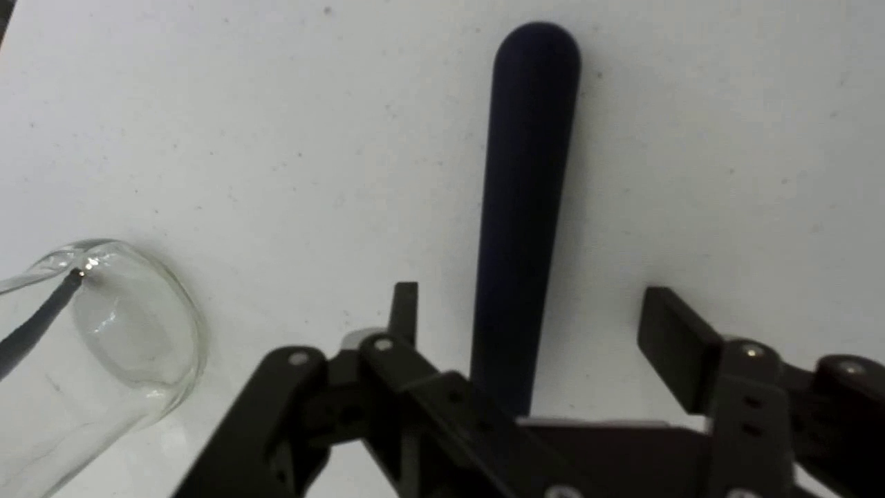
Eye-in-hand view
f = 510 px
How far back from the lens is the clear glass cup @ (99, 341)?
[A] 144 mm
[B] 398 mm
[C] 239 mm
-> C
